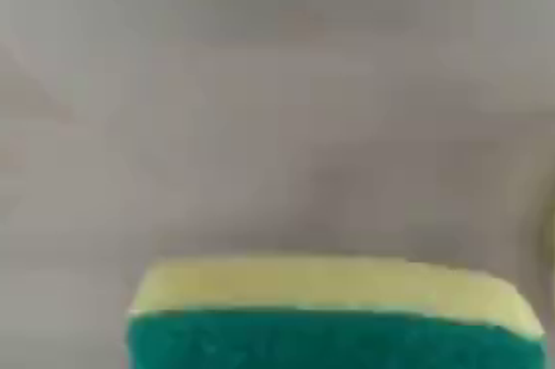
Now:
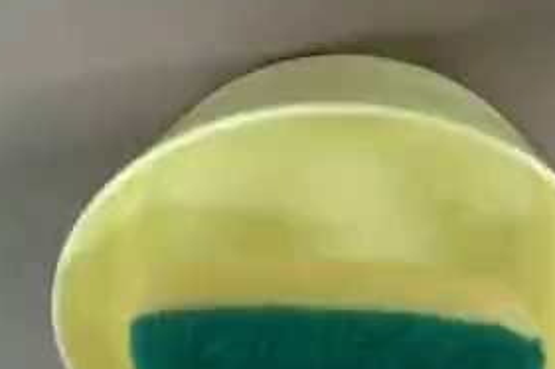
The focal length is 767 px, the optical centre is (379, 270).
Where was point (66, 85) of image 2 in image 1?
out of view
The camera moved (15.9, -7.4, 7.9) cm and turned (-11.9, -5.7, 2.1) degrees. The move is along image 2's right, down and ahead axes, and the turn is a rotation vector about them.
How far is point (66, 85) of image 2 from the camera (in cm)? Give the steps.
Same point in image 1: out of view, so can't triangulate
Estimated depth ≈ 16.9 cm
